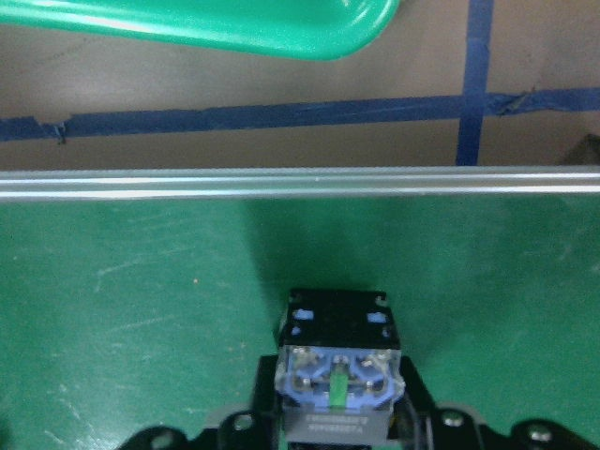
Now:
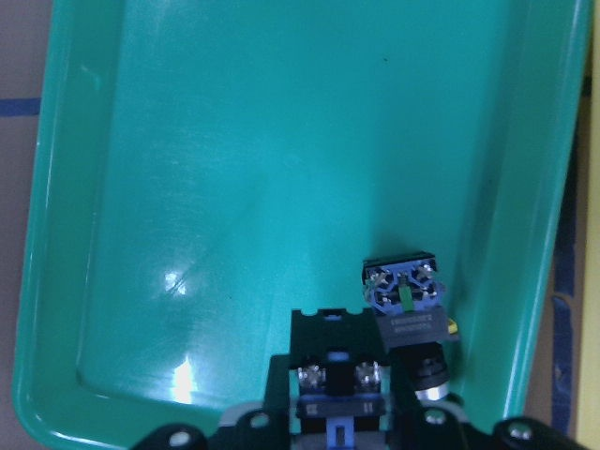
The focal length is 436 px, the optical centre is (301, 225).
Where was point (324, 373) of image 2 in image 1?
moved
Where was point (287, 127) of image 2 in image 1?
out of view
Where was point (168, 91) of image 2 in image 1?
out of view
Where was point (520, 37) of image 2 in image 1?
out of view
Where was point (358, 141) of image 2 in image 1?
out of view
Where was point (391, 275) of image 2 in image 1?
moved
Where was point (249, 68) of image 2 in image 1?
out of view
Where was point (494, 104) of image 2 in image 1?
out of view
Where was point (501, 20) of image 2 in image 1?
out of view
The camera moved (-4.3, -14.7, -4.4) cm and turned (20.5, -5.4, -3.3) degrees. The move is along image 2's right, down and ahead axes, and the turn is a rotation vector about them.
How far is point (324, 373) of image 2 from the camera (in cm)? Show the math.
Same point in image 1: it moved, so can't triangulate
Depth ≈ 12.9 cm
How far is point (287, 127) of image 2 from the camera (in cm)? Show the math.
Same point in image 1: out of view, so can't triangulate
Depth ≈ 22.8 cm
